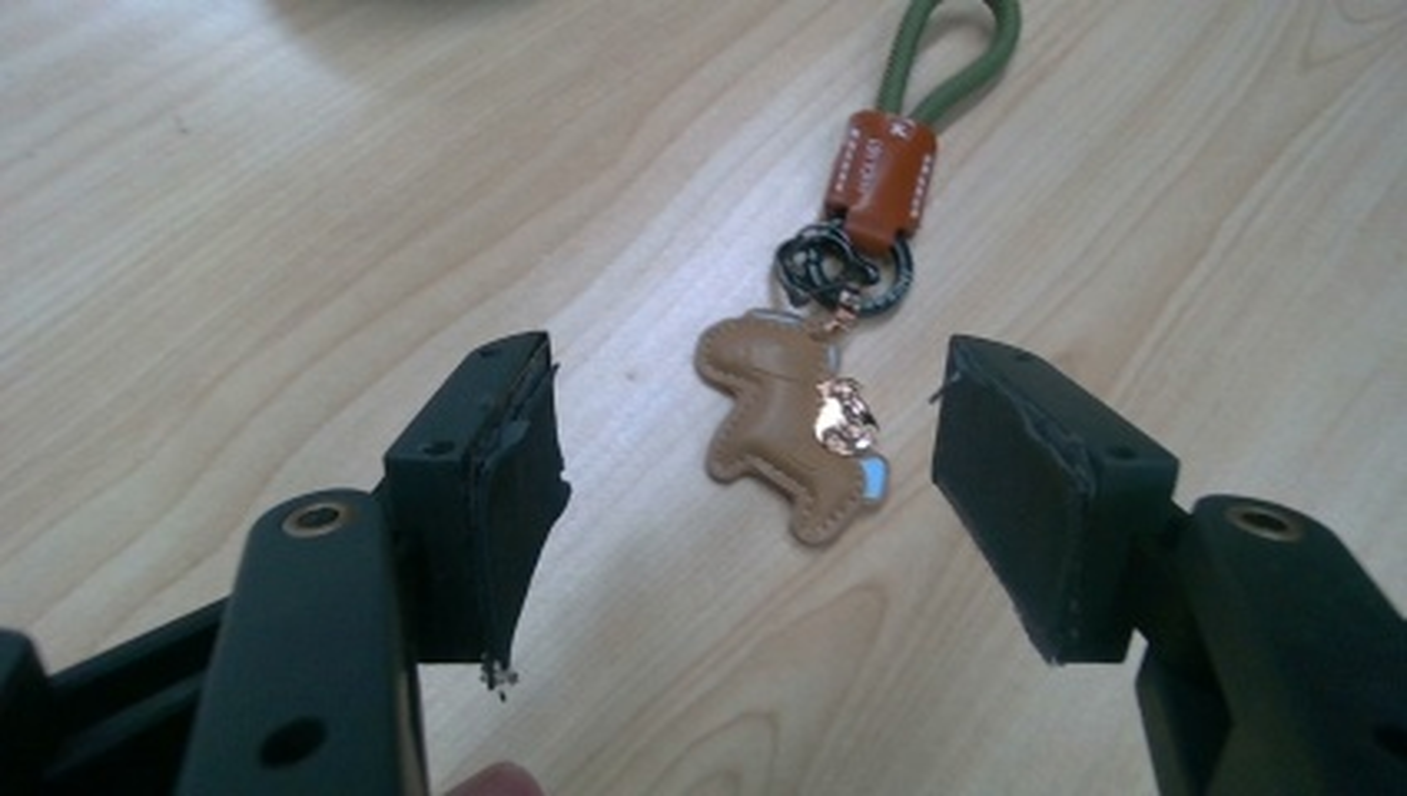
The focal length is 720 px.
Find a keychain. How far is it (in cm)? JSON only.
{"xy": [794, 439], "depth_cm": 16.6}
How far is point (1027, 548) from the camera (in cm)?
8.8
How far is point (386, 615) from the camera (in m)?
0.06
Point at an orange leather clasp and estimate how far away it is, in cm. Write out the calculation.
Position in the image: (887, 157)
Edge pixels: (835, 173), (922, 194)
Size in pixels = √((922 - 835)² + (194 - 173)²) = 89 px
Physical size ≈ 2.3 cm
Distance from the camera = focal length × physical size / size in pixels = 720 × 2.3 / 89 = 18.6 cm
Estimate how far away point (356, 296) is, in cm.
17.8
